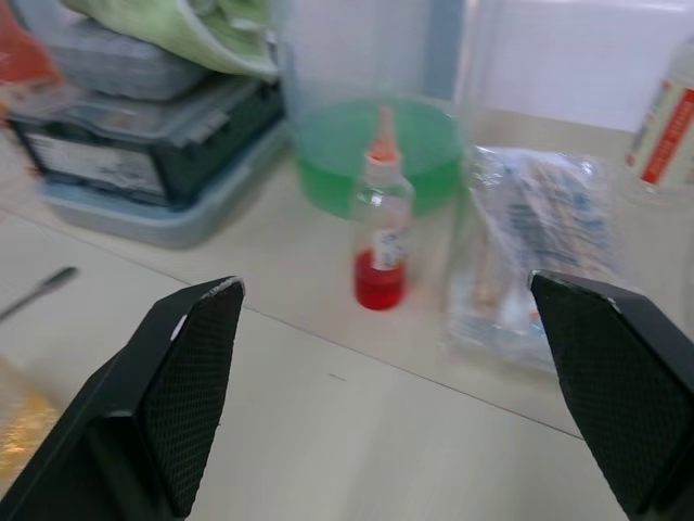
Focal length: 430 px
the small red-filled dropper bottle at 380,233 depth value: 10.2 inches.
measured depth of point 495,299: 9.9 inches.
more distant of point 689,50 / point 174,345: Point 689,50.
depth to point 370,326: 11.7 inches.
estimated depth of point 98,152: 13.3 inches.
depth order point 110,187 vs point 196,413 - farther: Point 110,187.
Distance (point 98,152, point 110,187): 1.3 inches.
